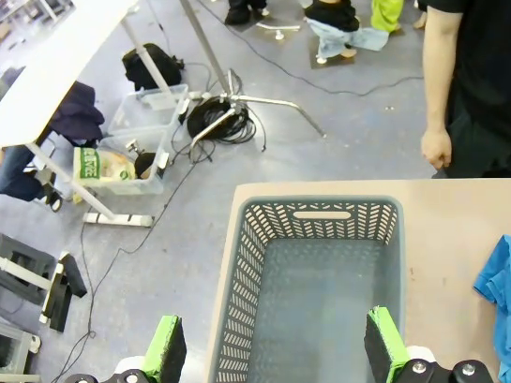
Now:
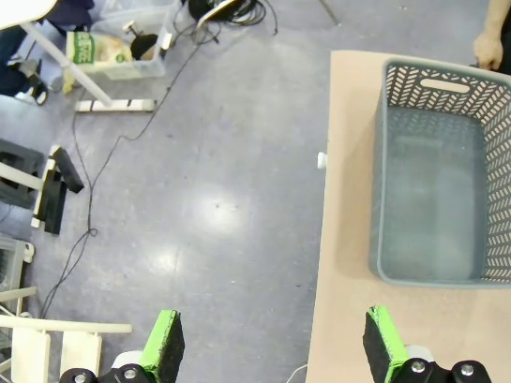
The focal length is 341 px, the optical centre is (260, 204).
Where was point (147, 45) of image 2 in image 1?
[147, 163]
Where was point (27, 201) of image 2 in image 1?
[38, 298]
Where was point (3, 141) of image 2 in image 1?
[16, 242]
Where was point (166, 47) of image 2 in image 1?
[163, 166]
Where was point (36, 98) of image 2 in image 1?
[51, 205]
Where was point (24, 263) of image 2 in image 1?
[30, 353]
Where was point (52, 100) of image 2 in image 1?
[65, 208]
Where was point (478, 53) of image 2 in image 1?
[425, 151]
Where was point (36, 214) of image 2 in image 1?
[43, 311]
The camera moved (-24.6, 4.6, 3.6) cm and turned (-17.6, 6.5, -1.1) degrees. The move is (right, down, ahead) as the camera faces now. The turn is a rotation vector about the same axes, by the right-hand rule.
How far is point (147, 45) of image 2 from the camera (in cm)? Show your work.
Same point in image 1: (147, 163)
Lens distortion: too large to triangulate
Depth ≈ 163.7 cm
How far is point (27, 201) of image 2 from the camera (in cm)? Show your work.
Same point in image 1: (38, 298)
Lens distortion: too large to triangulate
Depth ≈ 157.9 cm
